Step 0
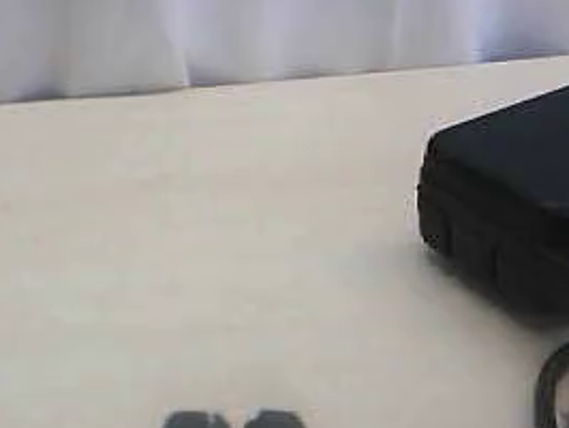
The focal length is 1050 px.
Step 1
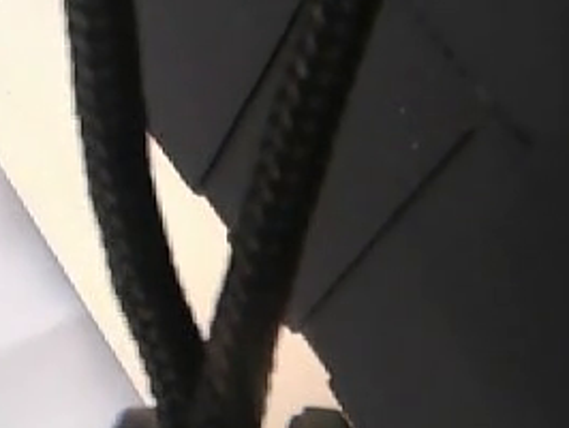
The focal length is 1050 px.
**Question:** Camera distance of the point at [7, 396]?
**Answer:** 444 millimetres

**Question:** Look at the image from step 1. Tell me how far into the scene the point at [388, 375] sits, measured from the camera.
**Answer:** 206 millimetres

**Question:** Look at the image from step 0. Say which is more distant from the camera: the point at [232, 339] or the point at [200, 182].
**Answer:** the point at [200, 182]

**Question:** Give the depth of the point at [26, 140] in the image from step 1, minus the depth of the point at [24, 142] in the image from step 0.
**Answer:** -162 millimetres

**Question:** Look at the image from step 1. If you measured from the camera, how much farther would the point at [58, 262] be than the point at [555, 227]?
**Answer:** 326 millimetres

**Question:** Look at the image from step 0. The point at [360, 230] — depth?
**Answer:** 531 millimetres

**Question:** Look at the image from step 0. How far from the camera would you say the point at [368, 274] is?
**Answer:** 498 millimetres

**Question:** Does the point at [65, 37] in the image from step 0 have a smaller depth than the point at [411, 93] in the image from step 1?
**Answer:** no

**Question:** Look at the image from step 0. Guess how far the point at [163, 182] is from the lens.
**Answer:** 577 millimetres

